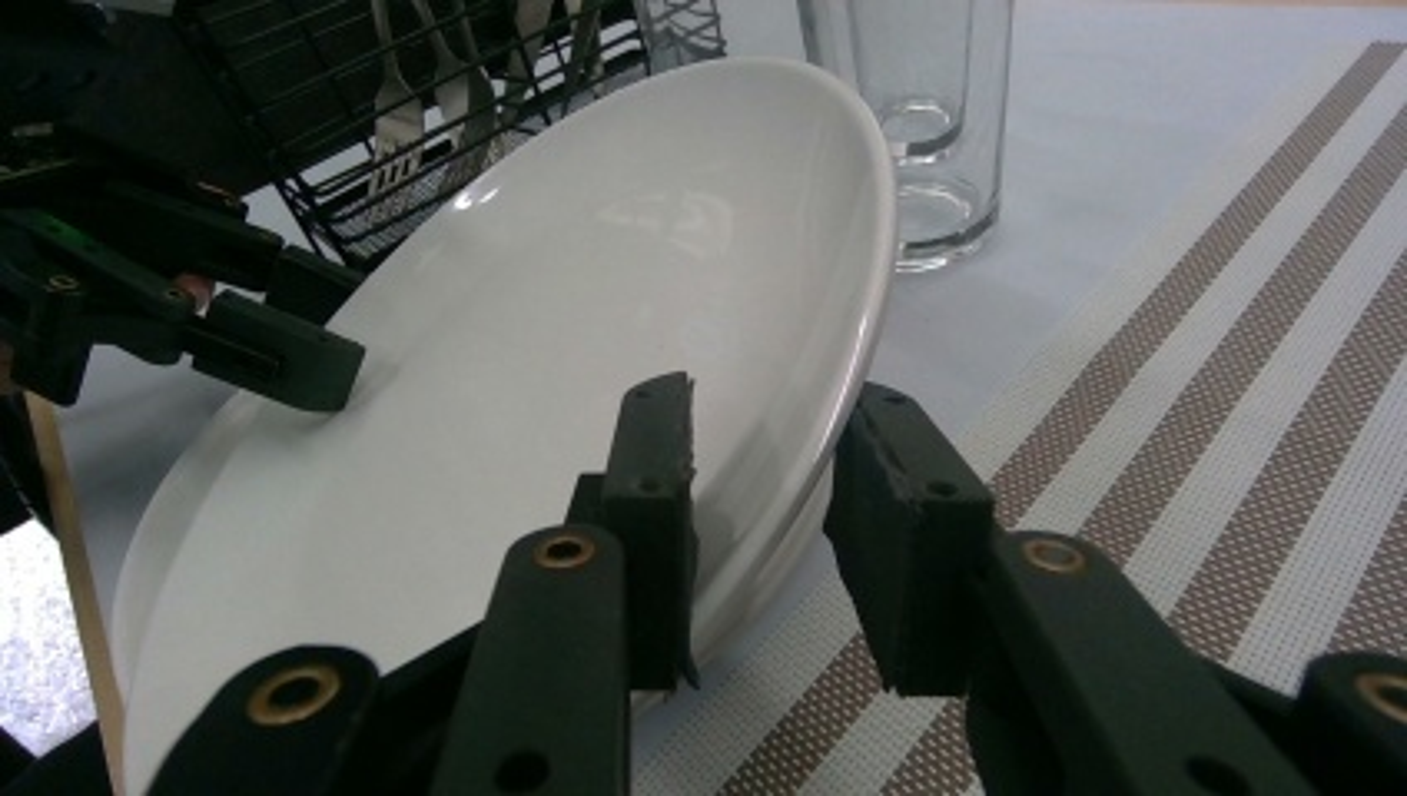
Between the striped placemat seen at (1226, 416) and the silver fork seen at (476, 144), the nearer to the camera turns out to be the striped placemat.
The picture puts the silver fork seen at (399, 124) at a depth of 31.4 cm.
